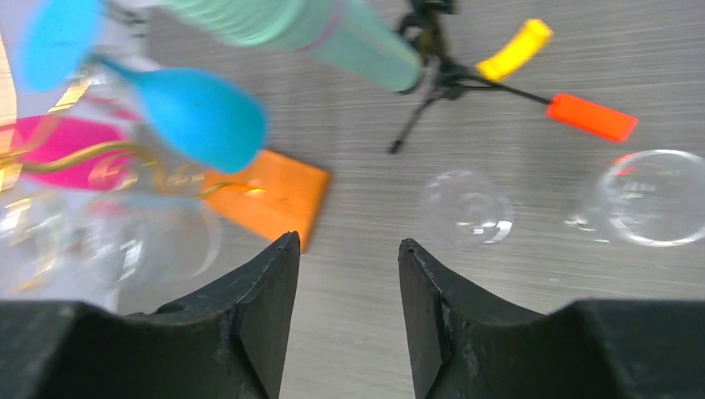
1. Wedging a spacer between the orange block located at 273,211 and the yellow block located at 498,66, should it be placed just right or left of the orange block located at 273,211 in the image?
right
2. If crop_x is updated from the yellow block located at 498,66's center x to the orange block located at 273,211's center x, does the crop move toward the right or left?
left
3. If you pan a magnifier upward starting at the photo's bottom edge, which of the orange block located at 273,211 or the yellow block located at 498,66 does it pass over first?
the orange block
